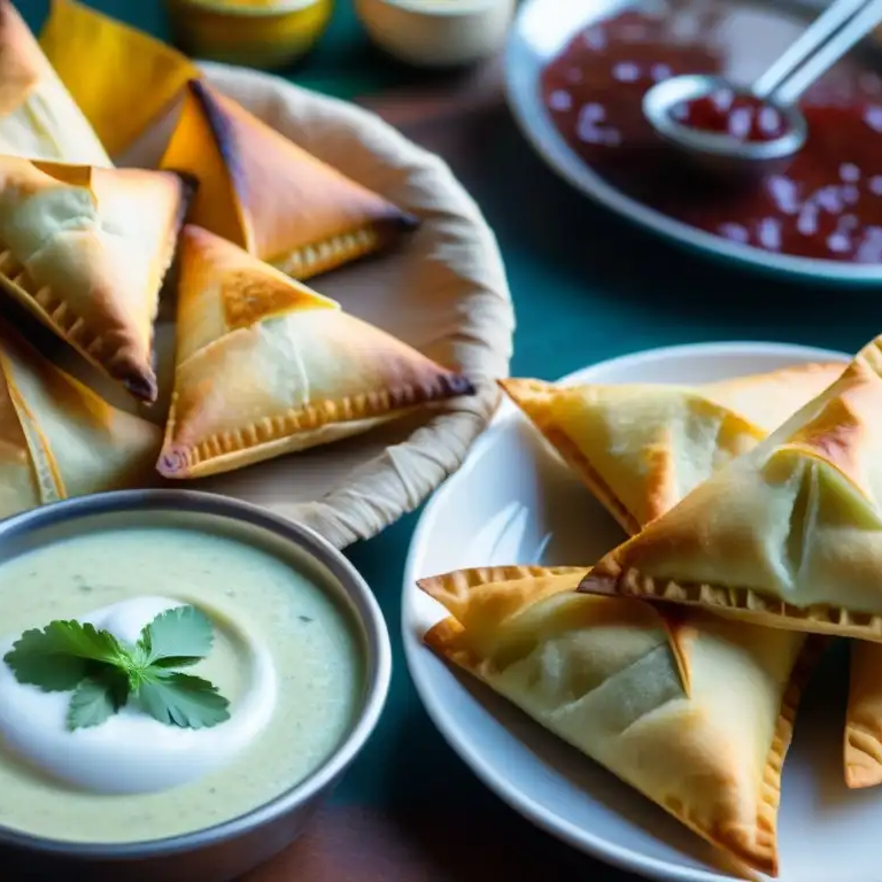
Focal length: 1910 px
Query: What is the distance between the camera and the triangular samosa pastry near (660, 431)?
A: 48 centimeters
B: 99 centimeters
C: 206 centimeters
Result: A
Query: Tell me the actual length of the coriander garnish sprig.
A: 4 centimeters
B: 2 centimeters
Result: A
